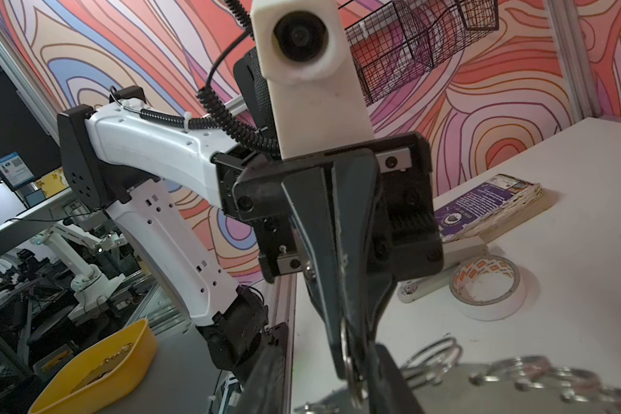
(1) After a 10 cm push forward along its pointing axis, is the end effector still shy of the tape roll at (487, 286)?
A: No
B: Yes
Solution: B
(2) In which direction and by how much should the end effector translate sideways to align with the tape roll at (487, 286)?
A: 23 cm to the left
B: 23 cm to the right
Solution: B
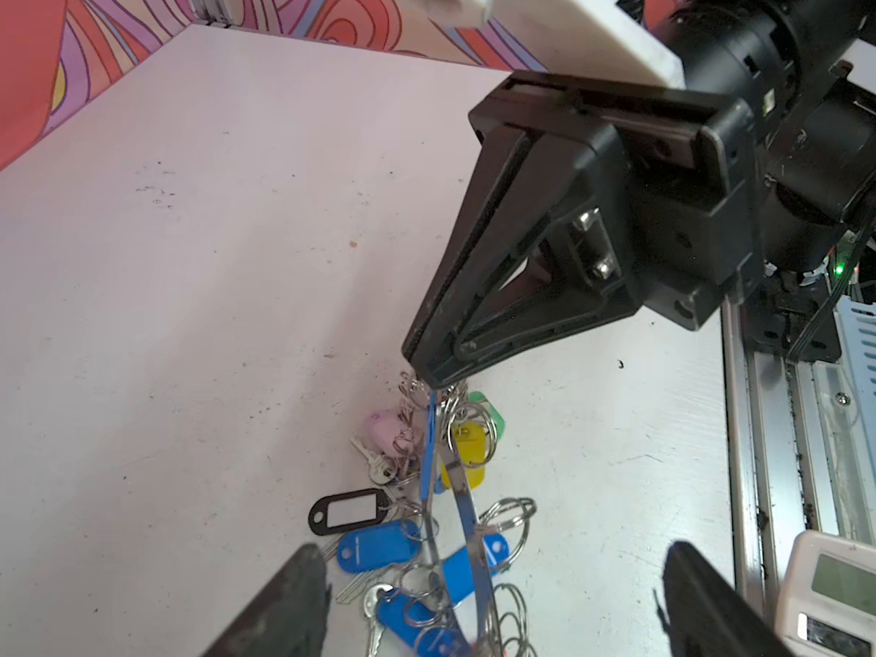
(3) After a 30 cm push forward along its pointing axis, is the end effector still shy of the keys at (380, 544)?
A: No
B: Yes
Solution: A
(4) In which direction and by how much should the end effector translate sideways to align with the keys at (380, 544)?
A: 7 cm to the left
B: 7 cm to the right
Solution: A
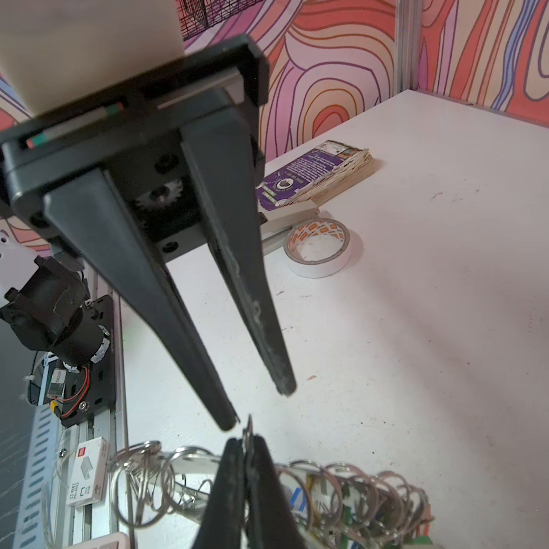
(5) In which direction and by how much should the end effector translate sideways to align with the tape roll at (317, 247)?
A: 11 cm to the left
B: 11 cm to the right
Solution: B
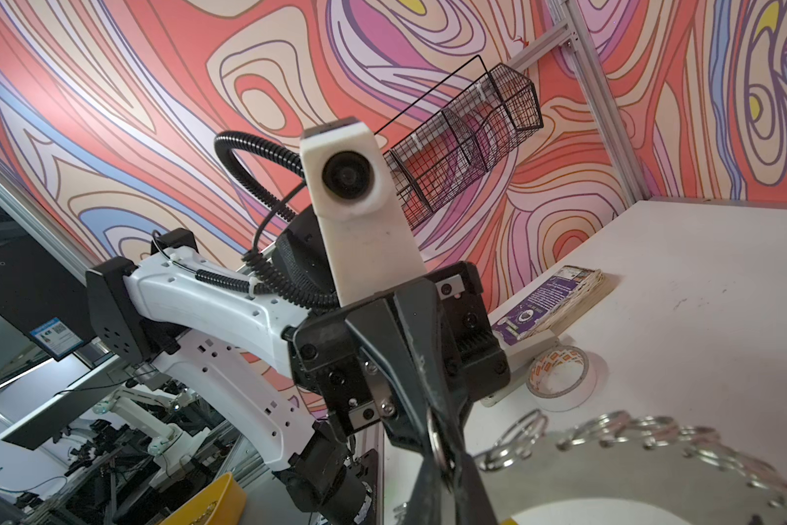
(6) In which direction and by how much should the end effector translate sideways to align with the tape roll at (560, 374)?
A: 17 cm to the right
B: 17 cm to the left
Solution: A
